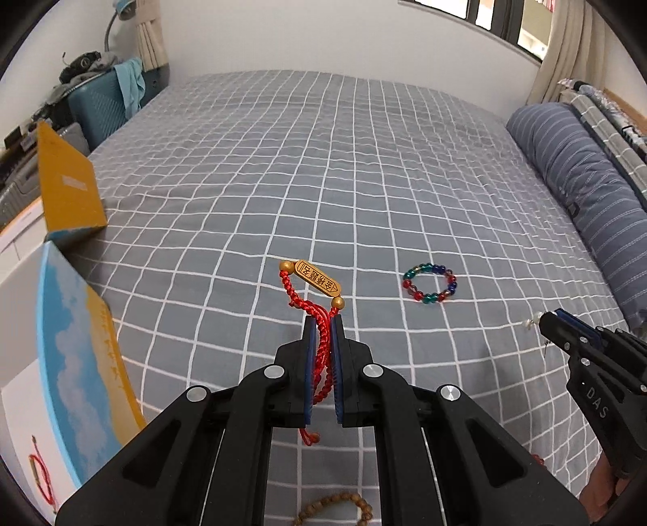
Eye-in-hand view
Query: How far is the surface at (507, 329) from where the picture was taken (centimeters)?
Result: 22.5 cm
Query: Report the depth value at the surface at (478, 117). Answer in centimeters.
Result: 67.9 cm
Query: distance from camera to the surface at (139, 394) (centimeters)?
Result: 15.8 cm
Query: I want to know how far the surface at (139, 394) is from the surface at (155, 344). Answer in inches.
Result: 2.1 in
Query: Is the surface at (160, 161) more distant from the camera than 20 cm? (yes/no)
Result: Yes
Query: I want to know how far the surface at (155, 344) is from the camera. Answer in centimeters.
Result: 19.0 cm
